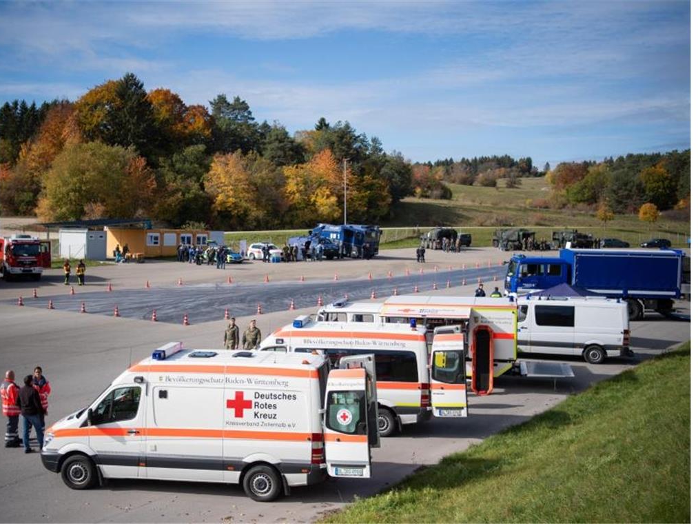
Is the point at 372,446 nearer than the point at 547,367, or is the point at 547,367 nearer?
the point at 372,446

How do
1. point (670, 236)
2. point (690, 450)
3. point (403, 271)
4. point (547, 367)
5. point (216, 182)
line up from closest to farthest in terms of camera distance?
point (690, 450)
point (547, 367)
point (670, 236)
point (403, 271)
point (216, 182)

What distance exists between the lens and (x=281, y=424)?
10.9 m

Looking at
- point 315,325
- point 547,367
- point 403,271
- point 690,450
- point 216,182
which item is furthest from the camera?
point 216,182

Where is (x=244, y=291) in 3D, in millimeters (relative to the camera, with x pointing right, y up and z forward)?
(-5449, -1523, 37635)

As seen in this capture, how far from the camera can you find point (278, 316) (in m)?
29.6

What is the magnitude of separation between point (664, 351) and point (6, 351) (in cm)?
2057

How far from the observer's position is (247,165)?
75.1m

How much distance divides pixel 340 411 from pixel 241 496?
6.68ft

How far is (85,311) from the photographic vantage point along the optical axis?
96.2ft

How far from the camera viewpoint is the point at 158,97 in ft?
254

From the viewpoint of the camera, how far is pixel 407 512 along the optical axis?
1001 cm

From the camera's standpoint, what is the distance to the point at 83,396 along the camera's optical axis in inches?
648

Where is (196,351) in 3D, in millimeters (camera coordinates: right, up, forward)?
(-2583, -1513, 12264)

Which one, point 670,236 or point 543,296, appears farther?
point 670,236

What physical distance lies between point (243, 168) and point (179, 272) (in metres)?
30.4

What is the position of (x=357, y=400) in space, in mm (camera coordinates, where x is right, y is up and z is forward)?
(133, -2062, 10814)

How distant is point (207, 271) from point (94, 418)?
36.1m

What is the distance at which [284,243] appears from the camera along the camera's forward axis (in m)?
67.9

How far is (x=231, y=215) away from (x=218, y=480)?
6369cm

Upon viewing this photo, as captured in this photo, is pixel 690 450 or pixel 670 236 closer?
pixel 690 450

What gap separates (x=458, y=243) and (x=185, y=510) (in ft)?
196

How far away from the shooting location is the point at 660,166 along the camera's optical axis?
3004 centimetres
